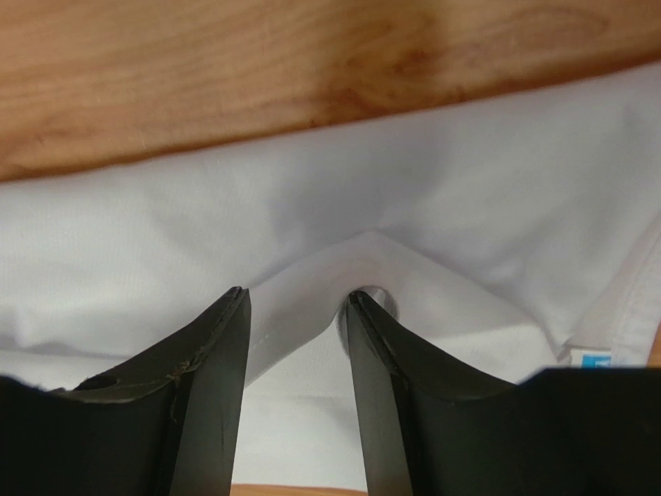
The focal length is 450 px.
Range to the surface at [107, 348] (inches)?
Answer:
8.9 in
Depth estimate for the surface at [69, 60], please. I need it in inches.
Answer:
5.5 in
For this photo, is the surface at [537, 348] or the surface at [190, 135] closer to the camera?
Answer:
the surface at [190, 135]
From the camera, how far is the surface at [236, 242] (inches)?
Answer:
6.9 in
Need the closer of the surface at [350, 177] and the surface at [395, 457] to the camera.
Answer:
the surface at [395, 457]
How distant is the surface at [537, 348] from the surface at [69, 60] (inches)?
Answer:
8.0 in
